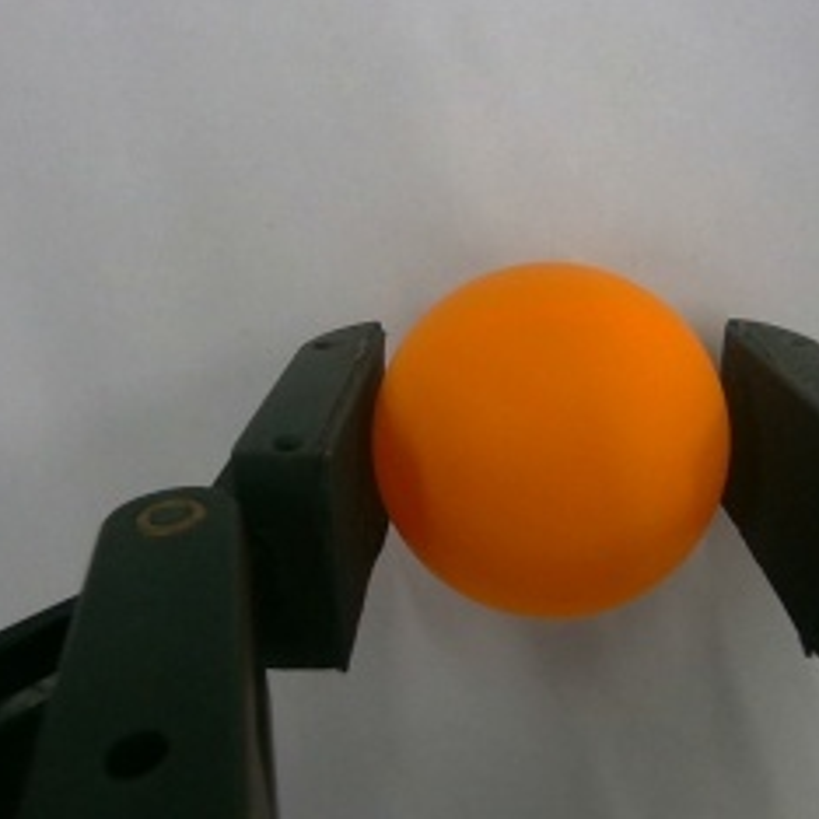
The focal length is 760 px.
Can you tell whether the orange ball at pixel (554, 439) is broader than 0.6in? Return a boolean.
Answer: True
